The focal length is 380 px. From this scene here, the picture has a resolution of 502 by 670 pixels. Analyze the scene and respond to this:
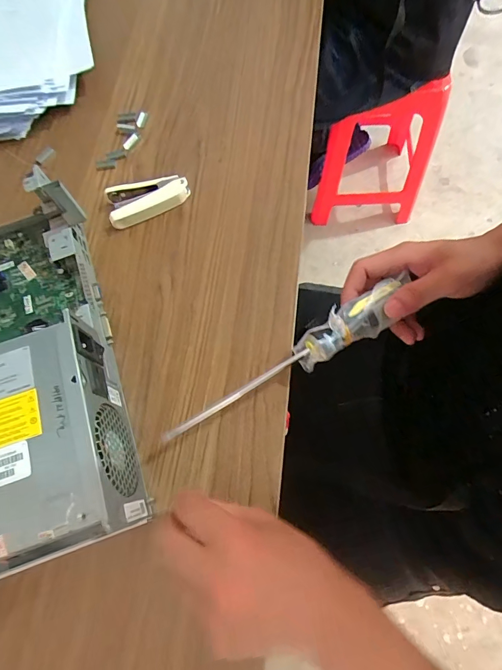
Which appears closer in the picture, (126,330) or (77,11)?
(126,330)

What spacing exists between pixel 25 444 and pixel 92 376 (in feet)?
0.206

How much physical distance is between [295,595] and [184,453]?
146 mm

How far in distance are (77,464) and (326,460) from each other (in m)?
0.264

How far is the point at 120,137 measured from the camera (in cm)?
45.8

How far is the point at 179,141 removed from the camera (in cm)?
46.0

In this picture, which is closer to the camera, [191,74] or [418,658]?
[418,658]

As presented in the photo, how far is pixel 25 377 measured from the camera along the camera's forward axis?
27.8 cm

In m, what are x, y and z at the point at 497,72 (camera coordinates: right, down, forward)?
(0.950, -1.013, 1.463)

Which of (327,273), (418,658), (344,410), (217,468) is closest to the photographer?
(418,658)

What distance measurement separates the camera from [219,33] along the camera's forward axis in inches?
22.01

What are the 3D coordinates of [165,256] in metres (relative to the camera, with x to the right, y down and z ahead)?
(-0.090, -0.083, 0.400)

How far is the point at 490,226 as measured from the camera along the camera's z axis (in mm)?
1187

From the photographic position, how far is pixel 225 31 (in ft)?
1.840

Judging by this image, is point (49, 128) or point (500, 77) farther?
point (500, 77)

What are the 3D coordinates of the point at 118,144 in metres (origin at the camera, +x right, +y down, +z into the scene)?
(-0.162, -0.232, 0.463)

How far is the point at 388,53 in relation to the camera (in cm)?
74.0

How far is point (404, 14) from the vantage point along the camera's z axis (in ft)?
2.314

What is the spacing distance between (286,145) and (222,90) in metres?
0.128

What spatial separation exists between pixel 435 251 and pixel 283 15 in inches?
18.29

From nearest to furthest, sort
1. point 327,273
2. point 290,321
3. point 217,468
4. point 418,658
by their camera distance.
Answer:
point 418,658
point 217,468
point 290,321
point 327,273

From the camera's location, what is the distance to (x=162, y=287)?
39.0 centimetres

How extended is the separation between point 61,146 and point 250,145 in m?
0.226
